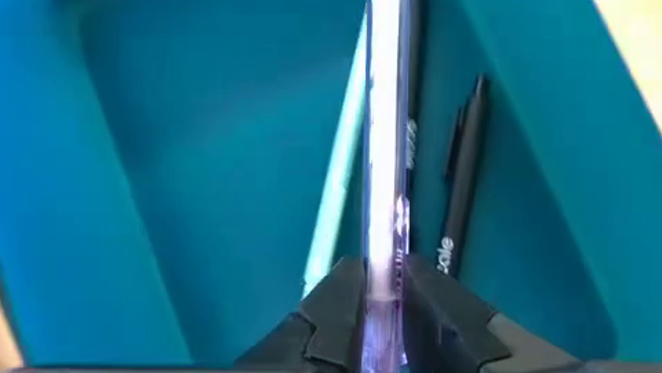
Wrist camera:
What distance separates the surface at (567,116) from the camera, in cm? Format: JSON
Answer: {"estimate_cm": 15.4}
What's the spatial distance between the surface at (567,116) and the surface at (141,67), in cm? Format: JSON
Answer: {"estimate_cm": 18.1}
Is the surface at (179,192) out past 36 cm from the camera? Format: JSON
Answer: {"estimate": false}
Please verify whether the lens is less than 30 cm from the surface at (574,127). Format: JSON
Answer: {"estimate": true}
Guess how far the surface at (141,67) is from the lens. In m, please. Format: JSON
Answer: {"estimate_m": 0.209}
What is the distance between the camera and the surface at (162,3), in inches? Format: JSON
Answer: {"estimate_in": 8.2}
